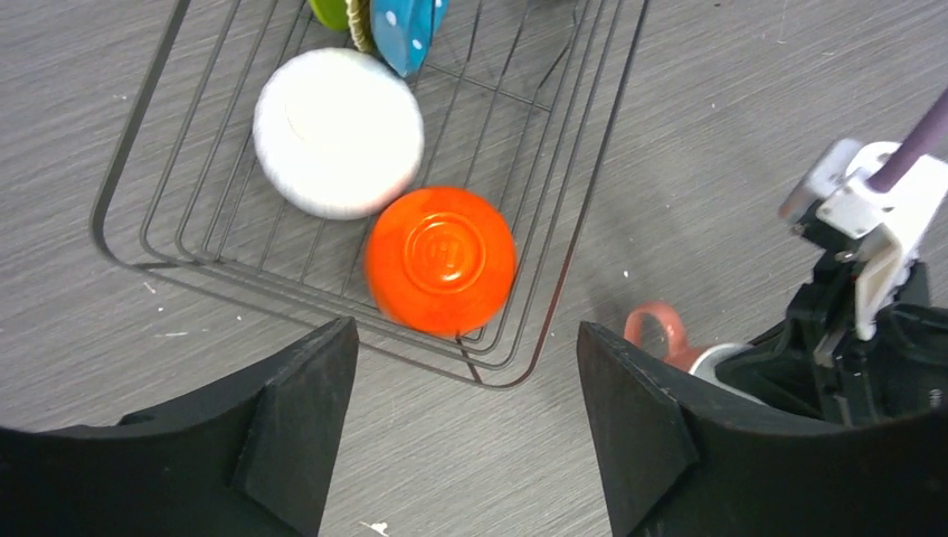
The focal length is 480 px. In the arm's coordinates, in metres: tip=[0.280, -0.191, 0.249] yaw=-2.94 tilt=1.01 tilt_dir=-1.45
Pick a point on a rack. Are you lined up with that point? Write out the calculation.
Rack: at (134, 168)
Spot straight below the gripper: (432, 331)
Gap right in the image ≈ -0.221 m
Gap up in the image ≈ 0.120 m
Image right, in the arm's axes = (cos(yaw), sin(yaw)) = (cos(-2.94), sin(-2.94)) = (-0.980, -0.200)
Image up, in the arm's axes = (-sin(yaw), cos(yaw)) = (0.200, -0.980)
Move = gap right × image right + gap up × image up = -0.221 × (-0.980, -0.200) + 0.120 × (0.200, -0.980) = (0.241, -0.073) m
Target = tip + move = (0.280, -0.191) + (0.241, -0.073) = (0.521, -0.264) m
Distance to move = √(0.241² + (-0.073)²) = 0.252 m
Lined up (within 0.02 m)? 0.252 ≥ 0.02, so no
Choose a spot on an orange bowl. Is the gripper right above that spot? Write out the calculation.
Orange bowl: at (441, 260)
Spot straight below the gripper: (432, 331)
Gap right in the image ≈ 0.004 m
Gap up in the image ≈ 0.043 m
Image right, in the arm's axes = (cos(yaw), sin(yaw)) = (cos(-2.94), sin(-2.94)) = (-0.980, -0.200)
Image up, in the arm's axes = (-sin(yaw), cos(yaw)) = (0.200, -0.980)
Move = gap right × image right + gap up × image up = 0.004 × (-0.980, -0.200) + 0.043 × (0.200, -0.980) = (0.005, -0.043) m
Target = tip + move = (0.280, -0.191) + (0.005, -0.043) = (0.285, -0.234) m
Distance to move = √(0.005² + (-0.043)²) = 0.043 m
Lined up (within 0.02 m)? 0.043 ≥ 0.02, so no
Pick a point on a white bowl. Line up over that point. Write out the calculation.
White bowl: at (338, 132)
Spot straight below the gripper: (432, 331)
Gap right in the image ≈ -0.060 m
Gap up in the image ≈ 0.119 m
Image right, in the arm's axes = (cos(yaw), sin(yaw)) = (cos(-2.94), sin(-2.94)) = (-0.980, -0.200)
Image up, in the arm's axes = (-sin(yaw), cos(yaw)) = (0.200, -0.980)
Move = gap right × image right + gap up × image up = -0.060 × (-0.980, -0.200) + 0.119 × (0.200, -0.980) = (0.083, -0.105) m
Target = tip + move = (0.280, -0.191) + (0.083, -0.105) = (0.363, -0.296) m
Distance to move = √(0.083² + (-0.105)²) = 0.134 m
Already lined up (within 0.02 m)? 0.134 ≥ 0.02, so no
